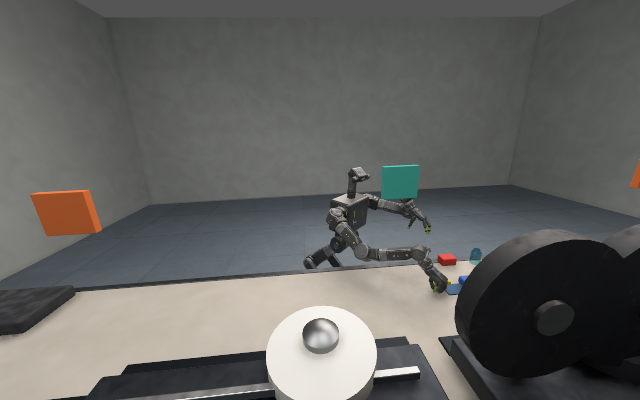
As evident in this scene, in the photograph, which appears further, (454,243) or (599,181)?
(599,181)

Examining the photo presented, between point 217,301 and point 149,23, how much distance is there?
20.914 ft

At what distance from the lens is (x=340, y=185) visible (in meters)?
6.29

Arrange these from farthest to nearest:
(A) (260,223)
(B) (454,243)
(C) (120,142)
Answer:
(C) (120,142), (A) (260,223), (B) (454,243)

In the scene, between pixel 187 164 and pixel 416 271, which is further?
pixel 187 164

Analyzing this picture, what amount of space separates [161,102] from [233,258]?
14.412 ft

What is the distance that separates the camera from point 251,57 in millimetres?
5262

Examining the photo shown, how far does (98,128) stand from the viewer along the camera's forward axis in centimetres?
452.3

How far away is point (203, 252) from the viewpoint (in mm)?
3459

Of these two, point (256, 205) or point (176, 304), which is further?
point (256, 205)

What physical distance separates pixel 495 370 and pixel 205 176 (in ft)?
20.76

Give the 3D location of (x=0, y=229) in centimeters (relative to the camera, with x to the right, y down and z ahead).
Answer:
(-402.6, 37.2, 297.8)

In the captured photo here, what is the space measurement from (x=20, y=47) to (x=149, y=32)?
7.372 ft

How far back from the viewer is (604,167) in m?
4.52

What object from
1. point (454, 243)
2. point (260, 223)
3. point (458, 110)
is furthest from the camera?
point (458, 110)

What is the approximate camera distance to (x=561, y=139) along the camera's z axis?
17.185 feet

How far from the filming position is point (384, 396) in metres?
0.68

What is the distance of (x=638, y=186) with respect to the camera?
95.7 cm

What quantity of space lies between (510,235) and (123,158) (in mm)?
7477

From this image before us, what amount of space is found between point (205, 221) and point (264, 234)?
1.49 m

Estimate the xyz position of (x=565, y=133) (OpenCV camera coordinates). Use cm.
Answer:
(535.2, -145.0, 515.2)

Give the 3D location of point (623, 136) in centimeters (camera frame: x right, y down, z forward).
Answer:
(543.7, -113.7, 423.4)

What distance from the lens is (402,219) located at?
4404 mm
